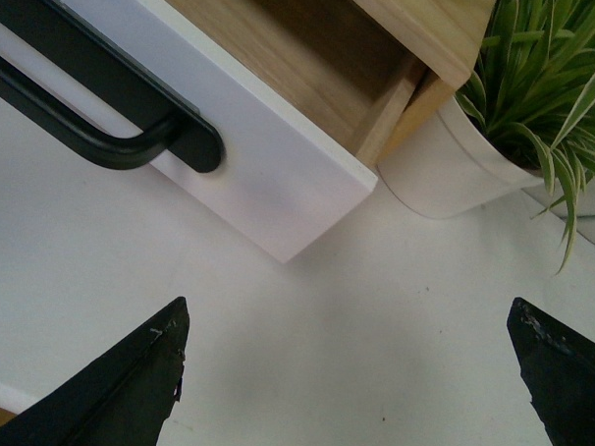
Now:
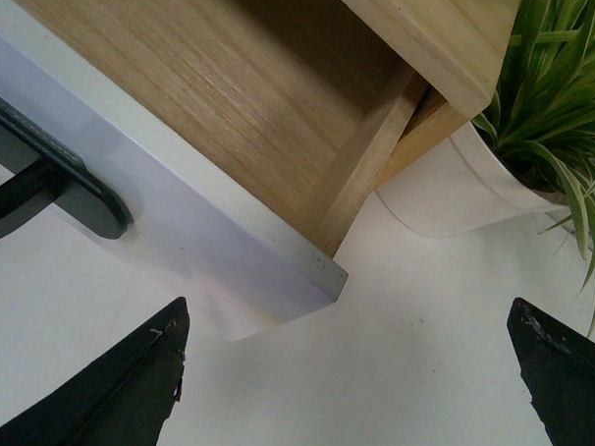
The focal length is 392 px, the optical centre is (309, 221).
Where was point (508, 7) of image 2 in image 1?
[483, 10]
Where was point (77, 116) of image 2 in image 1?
[206, 76]
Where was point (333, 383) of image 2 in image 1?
[352, 338]
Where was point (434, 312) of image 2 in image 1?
[438, 283]
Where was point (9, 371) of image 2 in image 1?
[92, 315]
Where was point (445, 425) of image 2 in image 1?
[452, 379]
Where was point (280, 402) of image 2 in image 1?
[308, 351]
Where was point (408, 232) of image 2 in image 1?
[412, 214]
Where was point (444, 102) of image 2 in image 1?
[436, 79]
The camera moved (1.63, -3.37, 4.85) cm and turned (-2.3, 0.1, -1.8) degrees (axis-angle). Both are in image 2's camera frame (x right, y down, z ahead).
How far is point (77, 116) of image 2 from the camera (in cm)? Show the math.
Same point in image 1: (206, 76)
Lens distortion: small
With the camera's turn undone = (206, 76) rotated by (2.3, -0.1, 1.8) degrees = (209, 55)
Parallax in x = 209 − 77 = 132 px
Pixels from centre = 209 − 309 = -100 px
Depth = (focal length × move right − pixels from centre × move ahead) / parallax = (392 × 1.63 − (-100) × 4.85) / 132 = (638.96 − (-485)) / 132 = 1123.96 / 132 = 8.5 cm
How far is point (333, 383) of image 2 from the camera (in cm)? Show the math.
Same point in image 1: (352, 338)
Lens distortion: small
With the camera's turn undone = (352, 338) rotated by (2.3, -0.1, 1.8) degrees = (347, 322)
Parallax in y = 322 − 383 = -61 px
Pixels from centre = 322 − 221 = 101 px
Depth = (focal length × move down − pixels from centre × move ahead) / parallax = (392 × (-3.37) − 101 × 4.85) / (-61) = (-1321.04 − 489.85) / (-61) = -1810.89 / (-61) = 29.7 cm
